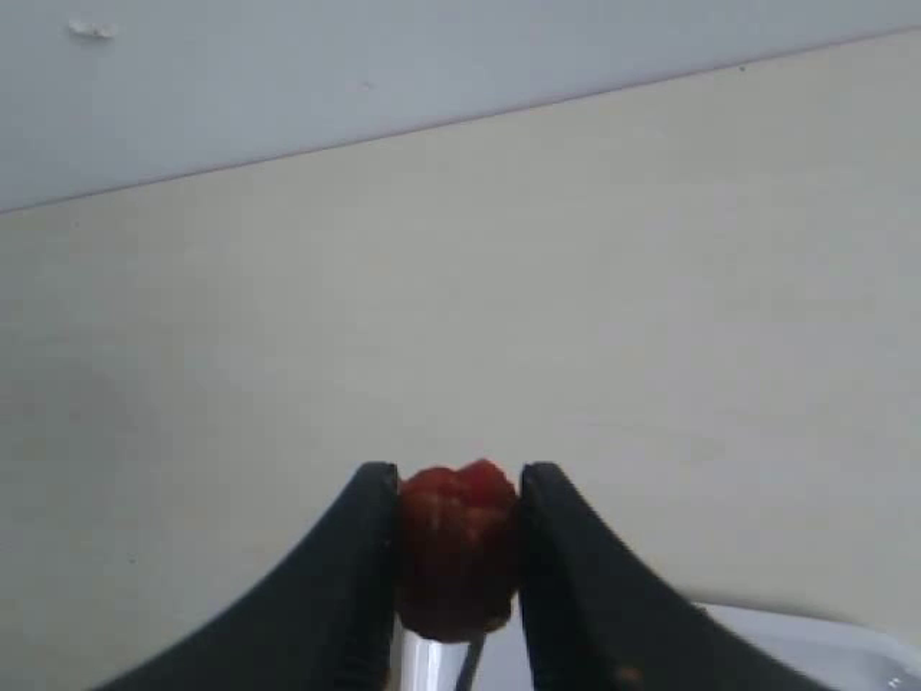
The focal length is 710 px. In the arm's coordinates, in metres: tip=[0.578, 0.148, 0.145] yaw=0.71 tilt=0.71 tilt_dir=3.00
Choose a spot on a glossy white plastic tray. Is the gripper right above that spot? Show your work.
Glossy white plastic tray: at (852, 658)
Where the gripper would land: (455, 506)
Error right in the picture ≈ 0.056 m
Error up in the picture ≈ -0.056 m
Picture right, in the arm's axes = (cos(yaw), sin(yaw)) = (cos(0.71), sin(0.71)) = (0.758, 0.652)
Picture up, in the arm's axes = (-sin(yaw), cos(yaw)) = (-0.652, 0.758)
Move = error right * picture right + error up * picture up = 0.056 * (0.758, 0.652) + (-0.056) * (-0.652, 0.758) = (0.079, -0.006) m
Target = tip + move = (0.578, 0.148) + (0.079, -0.006) = (0.657, 0.142) m
Length of the move = sqrt(0.079^2 + (-0.006)^2) = 0.079 m
Lined up (within 0.02 m)? 0.079 >= 0.02, so no
